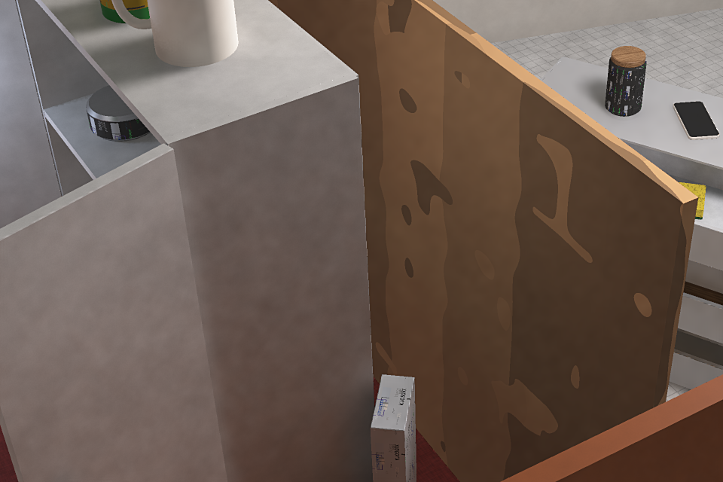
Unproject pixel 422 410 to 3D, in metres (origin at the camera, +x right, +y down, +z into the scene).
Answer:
(0.106, 0.294, 2.145)

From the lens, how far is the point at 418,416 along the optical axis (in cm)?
217.4

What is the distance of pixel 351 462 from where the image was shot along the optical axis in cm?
149.9

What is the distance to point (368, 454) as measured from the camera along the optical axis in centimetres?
150.9

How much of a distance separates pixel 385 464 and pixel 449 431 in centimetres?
66.1

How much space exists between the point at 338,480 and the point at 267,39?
559mm

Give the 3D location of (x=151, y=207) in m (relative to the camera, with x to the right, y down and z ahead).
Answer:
(-0.189, -0.030, 1.118)

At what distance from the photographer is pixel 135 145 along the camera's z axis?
146.3 cm

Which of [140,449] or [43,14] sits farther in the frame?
[43,14]

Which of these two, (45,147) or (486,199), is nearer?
(45,147)

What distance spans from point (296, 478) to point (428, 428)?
0.72 metres

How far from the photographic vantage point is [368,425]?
4.850ft

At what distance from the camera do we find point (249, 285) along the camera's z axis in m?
1.25

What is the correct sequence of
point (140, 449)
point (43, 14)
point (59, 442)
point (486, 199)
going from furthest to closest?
point (486, 199) → point (43, 14) → point (140, 449) → point (59, 442)

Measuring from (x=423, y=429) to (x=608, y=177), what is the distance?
0.89 metres

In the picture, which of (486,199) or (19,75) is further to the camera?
(486,199)

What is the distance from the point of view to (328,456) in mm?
1470

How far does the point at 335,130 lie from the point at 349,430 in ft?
1.38

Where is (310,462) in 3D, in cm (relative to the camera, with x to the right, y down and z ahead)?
(-6.0, 26.1, 145.8)

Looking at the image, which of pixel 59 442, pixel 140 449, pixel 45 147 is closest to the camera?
pixel 59 442

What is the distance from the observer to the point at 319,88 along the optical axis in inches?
46.23

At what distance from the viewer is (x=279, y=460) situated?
4.676ft

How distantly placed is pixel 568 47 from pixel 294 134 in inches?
124.80
